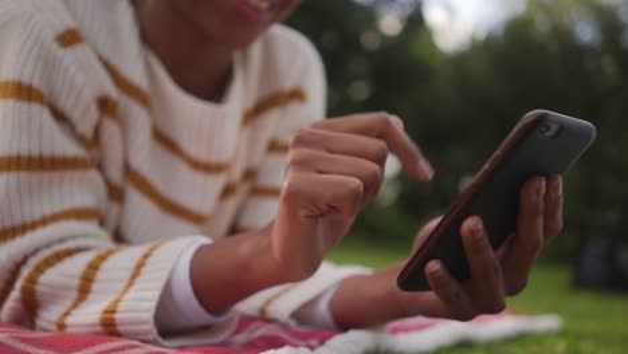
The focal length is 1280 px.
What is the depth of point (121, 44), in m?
0.92
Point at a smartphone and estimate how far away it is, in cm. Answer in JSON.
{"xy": [501, 191], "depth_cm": 73.7}
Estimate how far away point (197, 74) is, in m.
0.99
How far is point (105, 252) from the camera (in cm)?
83.3
